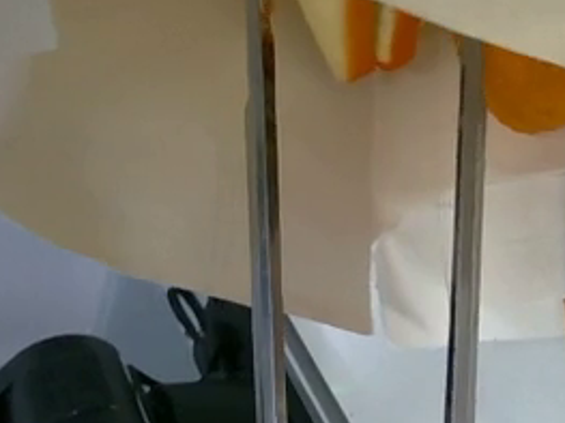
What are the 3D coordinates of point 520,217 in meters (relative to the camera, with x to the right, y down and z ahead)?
(0.078, 0.002, 0.275)

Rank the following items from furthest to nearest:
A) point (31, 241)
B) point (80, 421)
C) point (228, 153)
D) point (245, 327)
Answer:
point (31, 241)
point (245, 327)
point (80, 421)
point (228, 153)

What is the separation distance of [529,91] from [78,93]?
0.411 ft

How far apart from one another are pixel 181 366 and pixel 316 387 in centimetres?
18.0

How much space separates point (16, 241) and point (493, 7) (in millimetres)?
625

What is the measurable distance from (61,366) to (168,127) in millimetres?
192

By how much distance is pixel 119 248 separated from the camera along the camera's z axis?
241 mm

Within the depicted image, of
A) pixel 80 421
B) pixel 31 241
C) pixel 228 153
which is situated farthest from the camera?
pixel 31 241

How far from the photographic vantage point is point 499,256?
0.904ft

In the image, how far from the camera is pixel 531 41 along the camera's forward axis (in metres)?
0.12

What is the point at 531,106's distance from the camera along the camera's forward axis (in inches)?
9.90

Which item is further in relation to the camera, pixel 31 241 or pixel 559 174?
pixel 31 241

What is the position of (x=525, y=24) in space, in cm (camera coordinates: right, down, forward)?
(3.3, -2.5, 11.7)

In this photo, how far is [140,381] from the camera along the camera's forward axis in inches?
16.99

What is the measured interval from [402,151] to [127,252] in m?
0.09

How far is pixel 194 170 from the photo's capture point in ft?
0.82

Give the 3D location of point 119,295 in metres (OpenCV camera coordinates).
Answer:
(-0.135, 0.071, 0.721)

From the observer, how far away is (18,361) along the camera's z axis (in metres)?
0.41

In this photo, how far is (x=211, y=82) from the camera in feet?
0.83

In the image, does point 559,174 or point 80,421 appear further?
point 80,421

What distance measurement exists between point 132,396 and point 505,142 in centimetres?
21.7

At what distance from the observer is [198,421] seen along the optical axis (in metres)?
0.42
